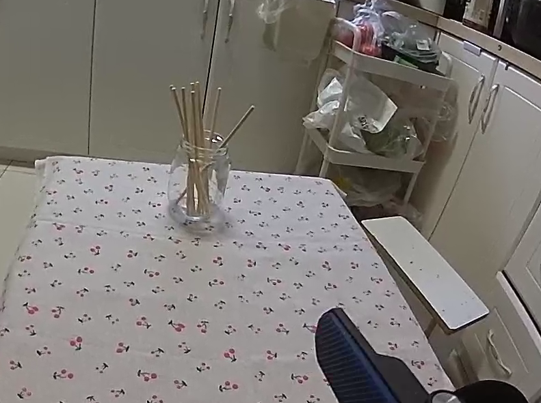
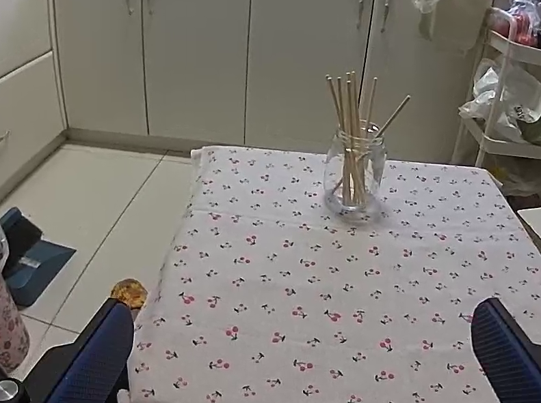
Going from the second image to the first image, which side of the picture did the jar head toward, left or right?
left
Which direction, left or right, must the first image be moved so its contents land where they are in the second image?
right
